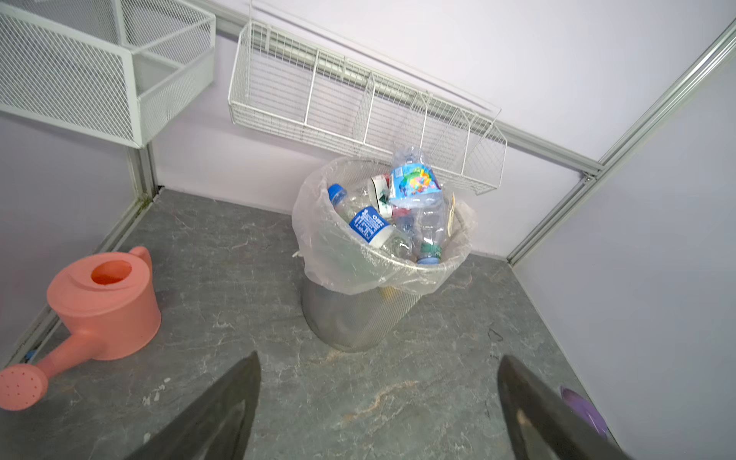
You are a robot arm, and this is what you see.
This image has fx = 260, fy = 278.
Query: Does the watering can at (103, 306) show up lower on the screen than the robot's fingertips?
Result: no
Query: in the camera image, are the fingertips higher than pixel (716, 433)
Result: yes
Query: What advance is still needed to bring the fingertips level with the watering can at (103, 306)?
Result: 18.2 cm
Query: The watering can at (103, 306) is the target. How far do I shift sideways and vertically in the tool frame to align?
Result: 33.2 cm to the left, then 13.9 cm down
